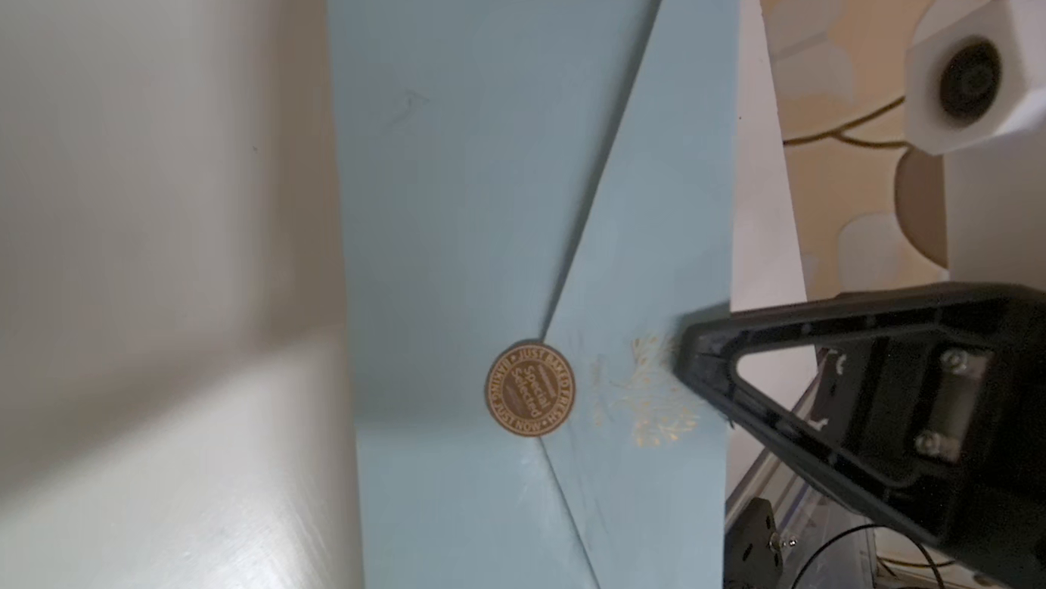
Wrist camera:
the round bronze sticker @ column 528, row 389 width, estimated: 26 millimeters
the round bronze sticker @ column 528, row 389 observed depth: 144 millimeters
